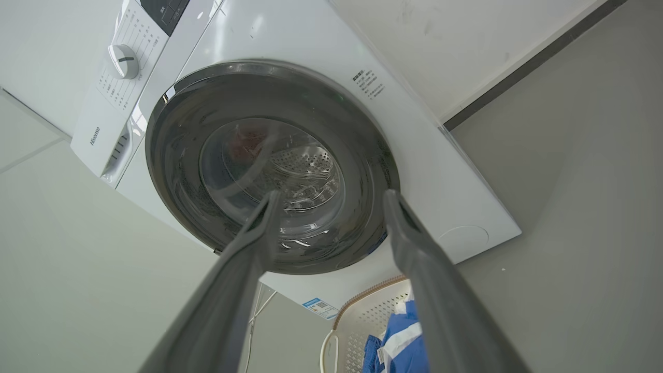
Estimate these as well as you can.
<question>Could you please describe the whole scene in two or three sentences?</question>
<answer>A white front-loading washing machine with a dark-rimmed door stands by a pale wall on a grey floor, and the view is tilted. A light-coloured basket holding blue and white fabric sits near it. Two dark gripper fingers reach in from the bottom of the photo.</answer>
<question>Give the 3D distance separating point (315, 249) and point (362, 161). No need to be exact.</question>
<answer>~26 cm</answer>
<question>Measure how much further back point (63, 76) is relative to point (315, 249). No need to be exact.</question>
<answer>~50 cm</answer>
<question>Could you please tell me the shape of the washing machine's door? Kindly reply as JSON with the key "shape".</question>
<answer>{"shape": "round"}</answer>
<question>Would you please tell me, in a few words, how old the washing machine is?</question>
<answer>Can't tell from the photo.</answer>
